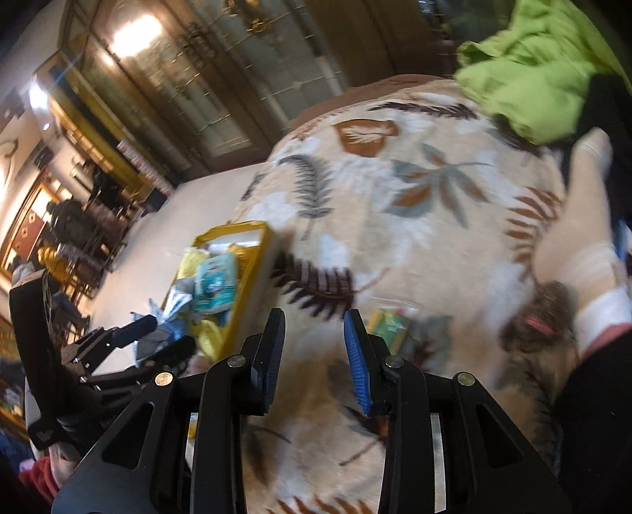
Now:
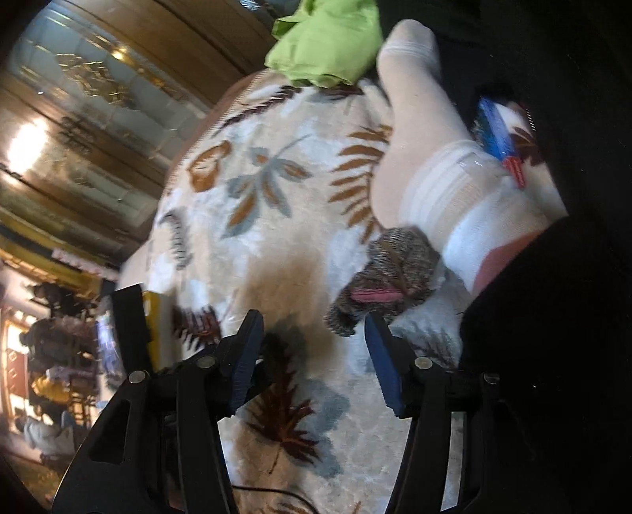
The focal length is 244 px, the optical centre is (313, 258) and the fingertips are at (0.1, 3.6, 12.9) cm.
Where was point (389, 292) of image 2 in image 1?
[547, 327]
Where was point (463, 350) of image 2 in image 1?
[559, 394]
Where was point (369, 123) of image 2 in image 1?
[542, 186]
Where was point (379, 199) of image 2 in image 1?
[544, 253]
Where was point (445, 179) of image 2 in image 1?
[597, 265]
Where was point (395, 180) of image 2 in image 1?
[563, 245]
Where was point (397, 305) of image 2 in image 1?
[547, 340]
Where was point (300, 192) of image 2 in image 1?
[477, 211]
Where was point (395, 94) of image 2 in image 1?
[582, 183]
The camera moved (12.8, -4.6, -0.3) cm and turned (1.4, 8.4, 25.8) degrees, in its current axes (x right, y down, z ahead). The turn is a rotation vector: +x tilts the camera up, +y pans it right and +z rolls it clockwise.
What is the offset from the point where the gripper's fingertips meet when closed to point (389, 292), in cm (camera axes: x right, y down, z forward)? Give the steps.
Same point in image 1: (547, 327)
Lens distortion: too large to triangulate
Estimated depth ≈ 15.0 cm
Right of the camera ≈ 4.8 cm
Down from the camera ≈ 2.2 cm
From the fingertips = (right, down, depth) - fingertips = (4.8, 2.2, 15.0) - (0.1, 3.6, 12.9) = (4.7, -1.4, 2.1) cm
Between the fingers? no
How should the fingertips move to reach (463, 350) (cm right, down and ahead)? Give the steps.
Same point in image 1: (559, 394)
Lens distortion: too large to triangulate
Estimated depth ≈ 12.3 cm
Right of the camera ≈ 9.4 cm
Down from the camera ≈ 5.7 cm
From the fingertips = (right, down, depth) - fingertips = (9.4, 5.7, 12.3) - (0.1, 3.6, 12.9) = (9.3, 2.1, -0.6) cm
Between the fingers? no
